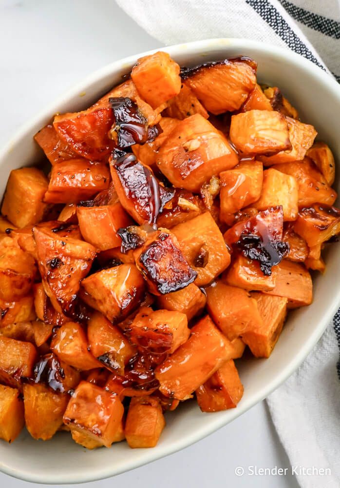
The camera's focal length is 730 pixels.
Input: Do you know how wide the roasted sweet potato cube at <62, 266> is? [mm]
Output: 24 millimetres
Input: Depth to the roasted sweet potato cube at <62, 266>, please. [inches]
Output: 12.9 inches
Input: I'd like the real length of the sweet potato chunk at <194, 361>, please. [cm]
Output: 3.9 centimetres
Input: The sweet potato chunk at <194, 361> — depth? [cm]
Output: 33.8 centimetres
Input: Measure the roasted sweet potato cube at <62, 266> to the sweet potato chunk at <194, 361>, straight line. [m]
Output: 0.075 metres
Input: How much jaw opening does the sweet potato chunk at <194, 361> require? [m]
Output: 0.019 metres
